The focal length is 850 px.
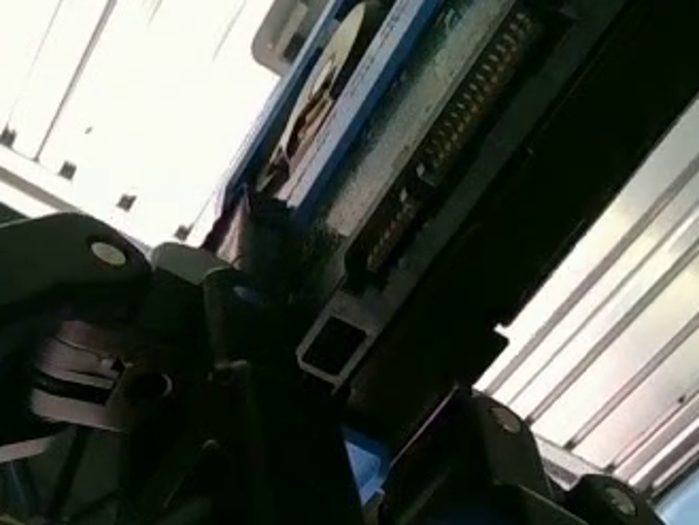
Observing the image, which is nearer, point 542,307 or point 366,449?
point 366,449

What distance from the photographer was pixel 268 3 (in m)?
0.471

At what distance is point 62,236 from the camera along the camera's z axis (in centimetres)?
10.9

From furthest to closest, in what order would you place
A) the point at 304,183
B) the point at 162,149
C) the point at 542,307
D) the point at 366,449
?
the point at 542,307, the point at 162,149, the point at 304,183, the point at 366,449

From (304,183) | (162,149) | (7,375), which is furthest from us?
(162,149)

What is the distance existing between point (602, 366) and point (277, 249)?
489 mm

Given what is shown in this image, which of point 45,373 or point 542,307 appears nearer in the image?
point 45,373

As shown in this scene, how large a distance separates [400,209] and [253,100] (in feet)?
1.288

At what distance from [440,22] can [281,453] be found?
0.244 feet

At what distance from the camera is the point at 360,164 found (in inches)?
5.36

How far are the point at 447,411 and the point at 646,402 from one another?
0.518m

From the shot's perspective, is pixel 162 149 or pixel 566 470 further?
pixel 566 470

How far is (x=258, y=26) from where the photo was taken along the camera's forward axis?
1.559ft

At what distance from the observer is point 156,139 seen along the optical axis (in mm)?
504

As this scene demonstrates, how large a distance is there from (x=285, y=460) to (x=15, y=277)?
3.9cm

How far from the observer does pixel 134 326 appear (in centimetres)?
11.1

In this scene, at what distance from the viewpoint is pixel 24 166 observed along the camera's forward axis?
0.507m

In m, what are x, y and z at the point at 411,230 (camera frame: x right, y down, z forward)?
(0.008, -0.004, 0.117)

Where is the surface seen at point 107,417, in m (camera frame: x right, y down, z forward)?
(-0.033, 0.021, 0.112)

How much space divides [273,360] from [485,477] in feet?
0.108

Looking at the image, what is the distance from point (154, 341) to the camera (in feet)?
0.368

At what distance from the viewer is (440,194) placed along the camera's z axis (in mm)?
115

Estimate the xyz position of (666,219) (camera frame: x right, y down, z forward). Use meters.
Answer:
(0.194, -0.025, 0.539)
